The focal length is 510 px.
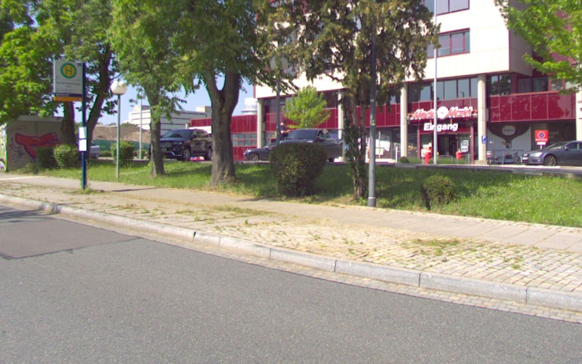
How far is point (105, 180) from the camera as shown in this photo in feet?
63.0

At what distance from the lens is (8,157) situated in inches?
1060

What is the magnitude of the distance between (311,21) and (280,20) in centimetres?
142

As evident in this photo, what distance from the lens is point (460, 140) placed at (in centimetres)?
4222

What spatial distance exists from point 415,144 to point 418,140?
2003 mm

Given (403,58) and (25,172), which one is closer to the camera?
(403,58)

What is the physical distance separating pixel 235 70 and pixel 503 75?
1307 inches

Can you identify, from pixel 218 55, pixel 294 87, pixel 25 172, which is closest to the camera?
pixel 218 55

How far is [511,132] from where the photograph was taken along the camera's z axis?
41786 mm

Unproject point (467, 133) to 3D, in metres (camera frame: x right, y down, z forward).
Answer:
(14.80, -3.90, 41.59)

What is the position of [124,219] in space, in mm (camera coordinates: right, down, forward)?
(-2878, 619, 9213)

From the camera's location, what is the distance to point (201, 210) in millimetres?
10241

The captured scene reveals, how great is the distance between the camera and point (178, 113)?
16142 millimetres

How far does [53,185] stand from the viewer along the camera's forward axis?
17898 millimetres

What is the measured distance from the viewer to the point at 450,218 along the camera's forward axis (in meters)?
8.43

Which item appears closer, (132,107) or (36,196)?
(36,196)

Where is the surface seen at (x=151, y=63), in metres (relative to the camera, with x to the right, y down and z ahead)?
(-4.38, -3.67, 16.24)

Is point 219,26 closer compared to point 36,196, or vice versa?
point 219,26

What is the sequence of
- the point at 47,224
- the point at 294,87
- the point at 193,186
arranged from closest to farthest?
1. the point at 47,224
2. the point at 193,186
3. the point at 294,87

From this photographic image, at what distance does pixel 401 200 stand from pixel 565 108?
31.6 meters

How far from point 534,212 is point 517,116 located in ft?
110

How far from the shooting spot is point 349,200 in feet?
36.5

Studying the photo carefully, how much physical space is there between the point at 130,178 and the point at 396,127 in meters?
32.2
